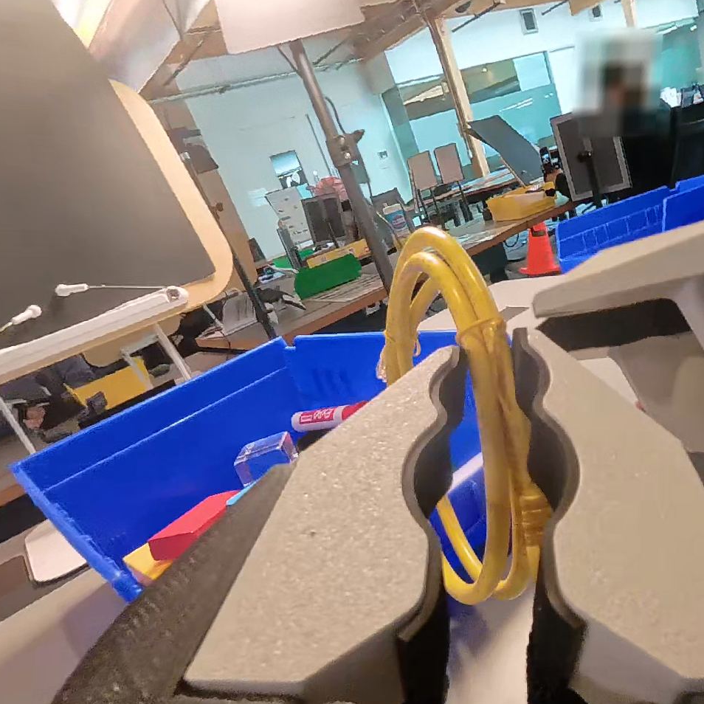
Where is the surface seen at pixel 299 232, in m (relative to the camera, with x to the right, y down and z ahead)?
(-0.303, -0.901, 5.011)

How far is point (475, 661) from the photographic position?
238 mm

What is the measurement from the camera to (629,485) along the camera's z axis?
80 millimetres

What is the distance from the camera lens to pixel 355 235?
4297mm

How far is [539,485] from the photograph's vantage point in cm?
10.3

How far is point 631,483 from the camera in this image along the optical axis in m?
0.080

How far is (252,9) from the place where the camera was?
0.796 meters

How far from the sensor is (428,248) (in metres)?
0.154

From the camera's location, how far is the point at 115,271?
644 mm

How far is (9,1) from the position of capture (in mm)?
706
